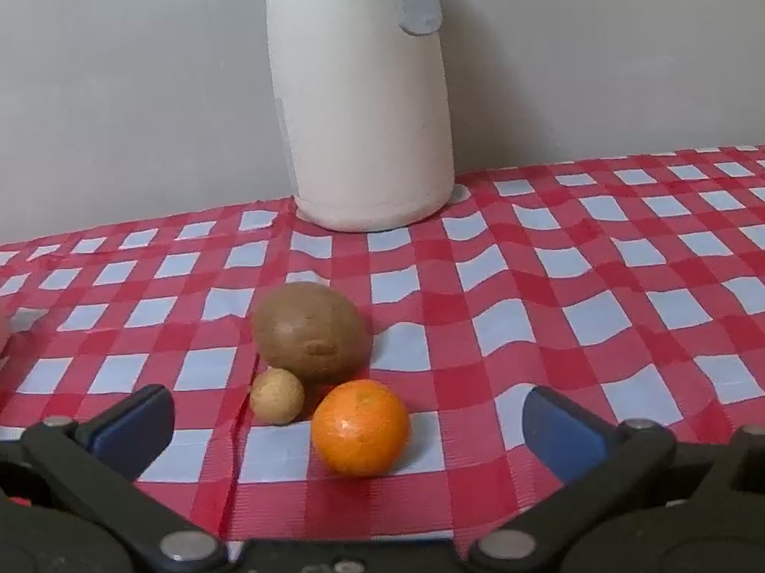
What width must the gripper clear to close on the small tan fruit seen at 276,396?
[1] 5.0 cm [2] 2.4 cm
2
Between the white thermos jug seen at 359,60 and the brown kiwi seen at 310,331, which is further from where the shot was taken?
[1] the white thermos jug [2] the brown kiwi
1
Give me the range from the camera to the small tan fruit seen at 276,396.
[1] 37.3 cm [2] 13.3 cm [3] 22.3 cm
3
